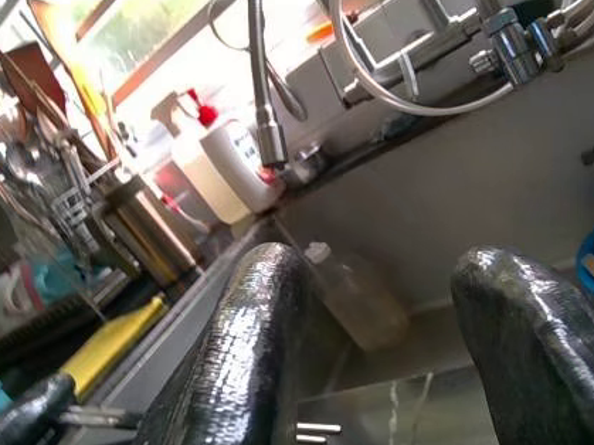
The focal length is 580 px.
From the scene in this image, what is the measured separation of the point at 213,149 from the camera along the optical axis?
0.760 meters

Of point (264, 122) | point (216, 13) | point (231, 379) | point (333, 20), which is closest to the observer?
point (231, 379)

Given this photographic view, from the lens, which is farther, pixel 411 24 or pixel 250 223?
pixel 250 223

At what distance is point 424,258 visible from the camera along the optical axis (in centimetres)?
71.6

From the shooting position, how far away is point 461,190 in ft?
2.112

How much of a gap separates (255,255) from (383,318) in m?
0.663

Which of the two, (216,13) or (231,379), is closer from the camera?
(231,379)

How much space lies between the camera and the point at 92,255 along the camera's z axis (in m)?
0.848

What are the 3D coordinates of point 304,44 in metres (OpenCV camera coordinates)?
(0.010, -0.237, 0.750)

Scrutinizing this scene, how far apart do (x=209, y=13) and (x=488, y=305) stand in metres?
0.716

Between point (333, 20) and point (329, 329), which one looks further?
point (329, 329)

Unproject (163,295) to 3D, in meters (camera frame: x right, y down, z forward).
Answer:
(-0.167, 0.091, 0.707)

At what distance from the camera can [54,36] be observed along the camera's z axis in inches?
32.49

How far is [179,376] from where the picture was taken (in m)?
0.067

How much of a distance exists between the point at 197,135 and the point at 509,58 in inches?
19.34

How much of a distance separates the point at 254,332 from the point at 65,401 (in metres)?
0.264

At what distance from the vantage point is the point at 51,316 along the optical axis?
0.869 m

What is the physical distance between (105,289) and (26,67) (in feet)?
1.102

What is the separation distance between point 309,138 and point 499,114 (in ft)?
0.911

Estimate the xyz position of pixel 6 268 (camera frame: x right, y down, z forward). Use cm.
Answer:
(-53.1, 8.4, 103.9)

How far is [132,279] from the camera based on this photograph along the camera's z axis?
2.991ft

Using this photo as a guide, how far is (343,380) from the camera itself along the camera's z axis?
28.86 inches

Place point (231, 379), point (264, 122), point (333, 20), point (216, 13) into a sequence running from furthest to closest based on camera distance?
1. point (216, 13)
2. point (333, 20)
3. point (264, 122)
4. point (231, 379)
